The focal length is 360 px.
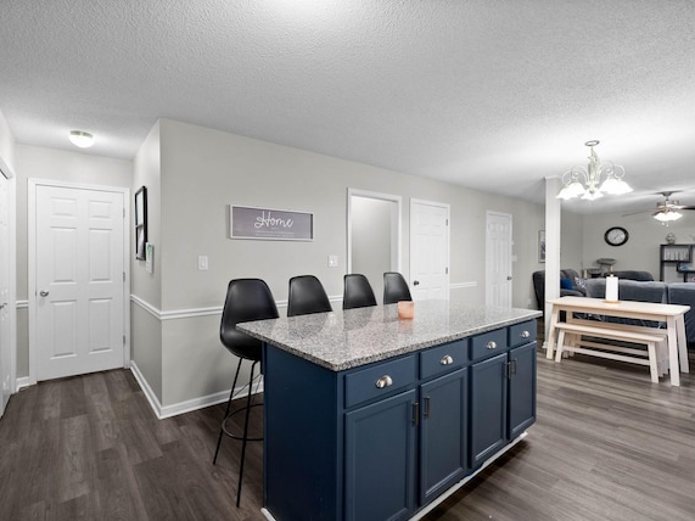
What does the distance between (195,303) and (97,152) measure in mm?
2147

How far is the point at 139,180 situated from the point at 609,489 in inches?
177

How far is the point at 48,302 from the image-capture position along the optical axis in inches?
148

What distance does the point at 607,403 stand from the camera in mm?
3127

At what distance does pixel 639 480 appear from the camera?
2.06 metres

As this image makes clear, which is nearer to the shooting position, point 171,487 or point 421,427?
point 421,427

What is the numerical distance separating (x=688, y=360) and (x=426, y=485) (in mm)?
4383

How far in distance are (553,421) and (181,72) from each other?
3.60 m

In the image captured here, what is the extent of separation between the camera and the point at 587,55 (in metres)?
2.01

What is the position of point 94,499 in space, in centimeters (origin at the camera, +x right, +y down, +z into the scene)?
(-135, 128, 197)

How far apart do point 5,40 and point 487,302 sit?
6.30m

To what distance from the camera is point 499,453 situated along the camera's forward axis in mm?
2381

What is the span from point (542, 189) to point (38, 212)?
6694 millimetres

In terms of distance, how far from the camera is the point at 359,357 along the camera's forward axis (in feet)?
4.65

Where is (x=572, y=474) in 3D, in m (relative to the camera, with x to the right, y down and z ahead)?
(1.33, 1.26, 2.13)

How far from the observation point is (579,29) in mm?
1797

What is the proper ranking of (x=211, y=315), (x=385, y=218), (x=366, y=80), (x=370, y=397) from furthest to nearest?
1. (x=385, y=218)
2. (x=211, y=315)
3. (x=366, y=80)
4. (x=370, y=397)

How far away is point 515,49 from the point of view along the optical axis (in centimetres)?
197

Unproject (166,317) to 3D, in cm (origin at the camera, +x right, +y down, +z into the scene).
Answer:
(-147, 46, 298)

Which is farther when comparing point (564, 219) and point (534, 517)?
point (564, 219)

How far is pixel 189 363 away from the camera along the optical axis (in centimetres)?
311

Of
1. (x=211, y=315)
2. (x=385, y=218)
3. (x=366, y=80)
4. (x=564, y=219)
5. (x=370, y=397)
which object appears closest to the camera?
(x=370, y=397)

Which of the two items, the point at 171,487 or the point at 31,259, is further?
the point at 31,259
